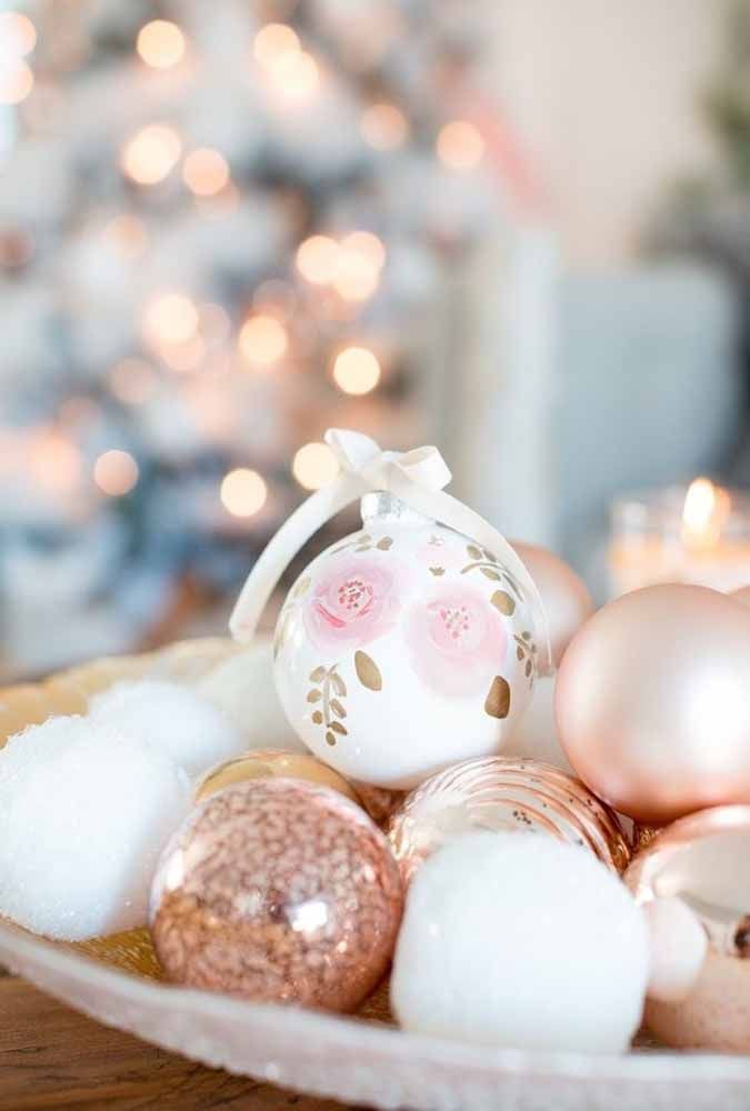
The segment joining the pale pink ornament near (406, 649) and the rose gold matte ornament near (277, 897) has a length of 4.8 inches.
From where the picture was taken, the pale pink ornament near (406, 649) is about 25.7 inches away.
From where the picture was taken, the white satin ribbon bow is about 28.0 inches away.
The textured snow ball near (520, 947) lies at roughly 20.6 inches from the camera.
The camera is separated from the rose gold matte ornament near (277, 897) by 21.8 inches.
